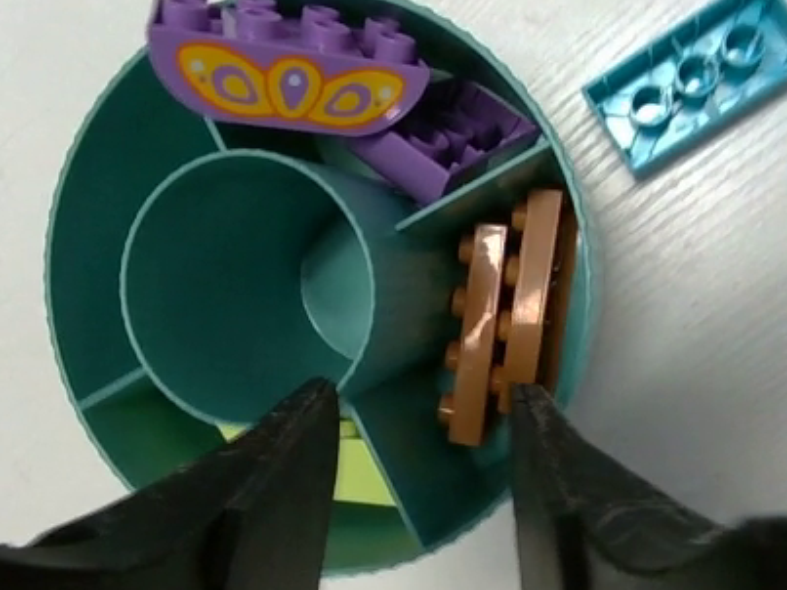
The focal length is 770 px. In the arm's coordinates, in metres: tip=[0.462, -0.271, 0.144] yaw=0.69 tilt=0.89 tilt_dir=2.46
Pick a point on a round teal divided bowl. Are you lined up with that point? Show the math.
Round teal divided bowl: pixel (227, 264)
Spot straight below the gripper: (487, 368)
Error right in the picture ≈ -0.070 m
Error up in the picture ≈ 0.028 m
Picture right, in the arm's axes = (cos(yaw), sin(yaw)) = (cos(0.69), sin(0.69)) = (0.771, 0.637)
Picture up, in the arm's axes = (-sin(yaw), cos(yaw)) = (-0.637, 0.771)
Move = error right × picture right + error up × picture up = -0.070 × (0.771, 0.637) + 0.028 × (-0.637, 0.771) = (-0.072, -0.023) m
Target = tip + move = (0.462, -0.271) + (-0.072, -0.023) = (0.390, -0.294) m
Distance to move = √((-0.072)² + (-0.023)²) = 0.076 m
Lined up (within 0.02 m)? 0.076 ≥ 0.02, so no
